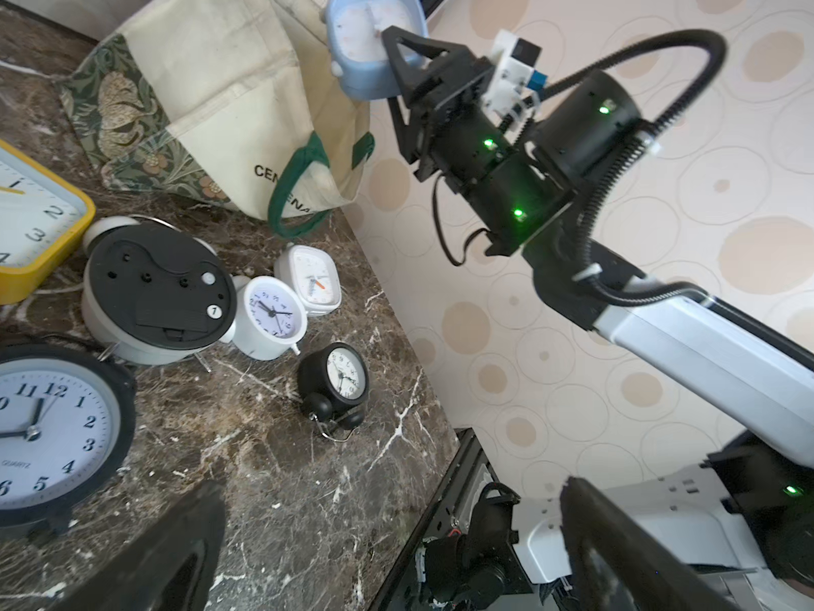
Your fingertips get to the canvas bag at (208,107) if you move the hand 183 mm to the left, 99 mm up and 325 mm forward.
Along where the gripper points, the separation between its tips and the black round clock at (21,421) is 99 mm.
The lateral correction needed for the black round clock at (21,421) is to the left.
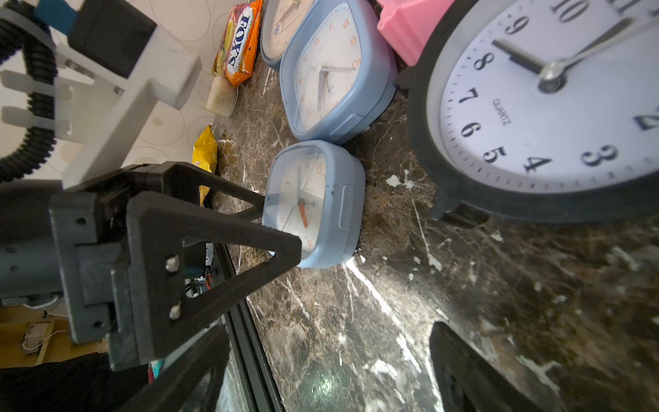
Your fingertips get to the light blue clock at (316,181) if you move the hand 10 mm to the left, 25 mm up and 101 mm forward.
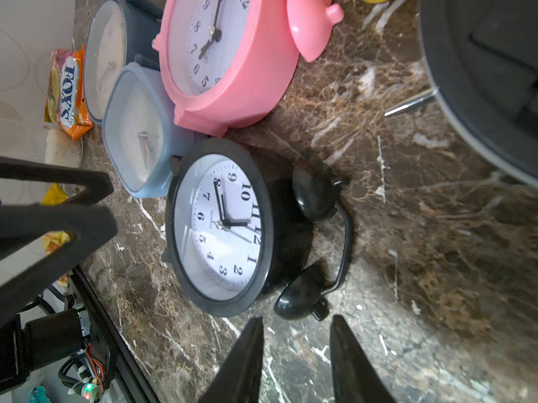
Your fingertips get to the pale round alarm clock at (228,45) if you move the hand 47 mm to the left, 107 mm up and 117 mm forward.
